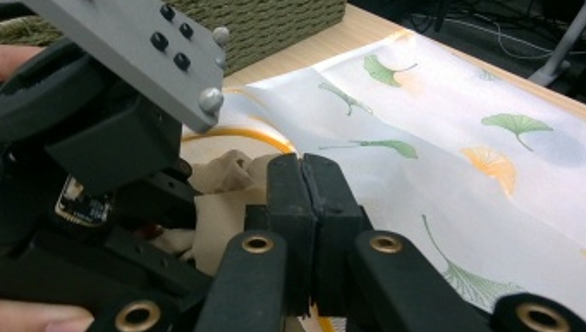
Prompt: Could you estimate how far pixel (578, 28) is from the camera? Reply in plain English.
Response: 133.4 cm.

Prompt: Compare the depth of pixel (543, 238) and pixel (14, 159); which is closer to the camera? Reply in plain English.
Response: Pixel (14, 159) is closest.

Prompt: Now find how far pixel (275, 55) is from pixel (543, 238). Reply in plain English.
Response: The distance is about 30.3 cm.

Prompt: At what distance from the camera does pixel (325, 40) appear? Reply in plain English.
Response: The camera is 45.0 cm from pixel (325, 40).

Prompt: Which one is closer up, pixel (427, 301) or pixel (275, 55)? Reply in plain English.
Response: Pretty sure it's pixel (427, 301).

